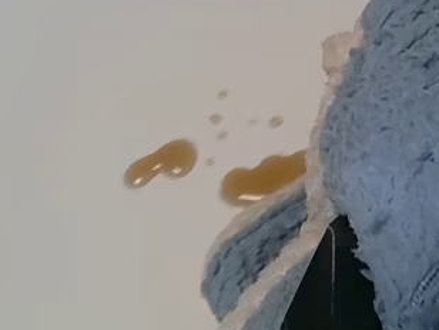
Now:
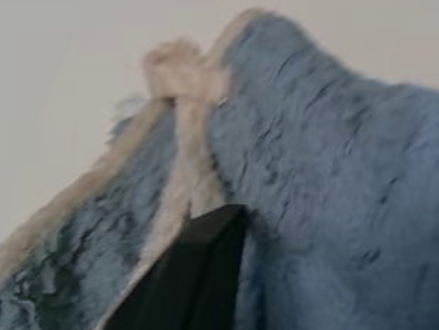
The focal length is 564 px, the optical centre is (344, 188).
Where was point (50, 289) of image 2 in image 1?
moved
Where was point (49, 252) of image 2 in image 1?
moved
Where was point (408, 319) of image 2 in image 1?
moved
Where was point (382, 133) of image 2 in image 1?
moved
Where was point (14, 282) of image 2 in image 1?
moved
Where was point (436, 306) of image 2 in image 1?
moved
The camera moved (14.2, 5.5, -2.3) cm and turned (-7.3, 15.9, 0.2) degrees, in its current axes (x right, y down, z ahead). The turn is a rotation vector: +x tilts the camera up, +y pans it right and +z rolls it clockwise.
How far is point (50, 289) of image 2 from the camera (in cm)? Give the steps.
Same point in image 1: it moved, so can't triangulate
Depth ≈ 12.7 cm
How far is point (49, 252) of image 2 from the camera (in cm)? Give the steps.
Same point in image 1: it moved, so can't triangulate
Depth ≈ 12.9 cm
